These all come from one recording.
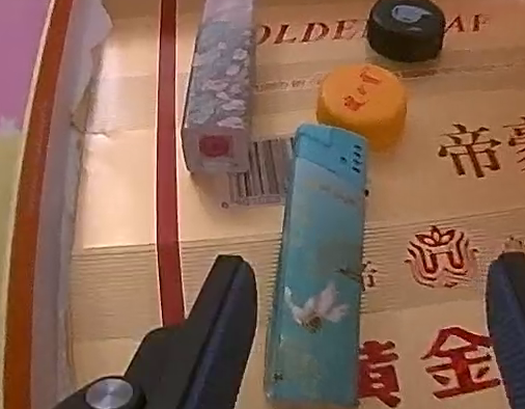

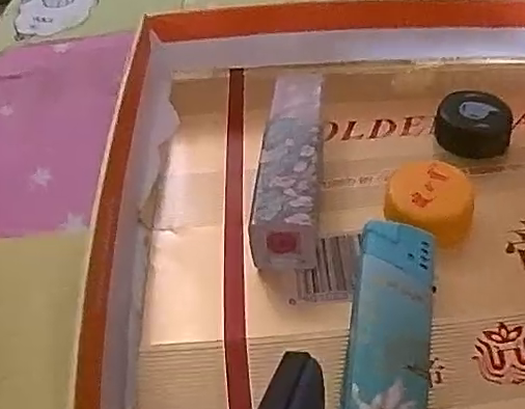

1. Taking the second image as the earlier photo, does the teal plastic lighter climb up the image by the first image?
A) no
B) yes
B
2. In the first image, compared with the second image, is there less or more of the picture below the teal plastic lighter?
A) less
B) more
B
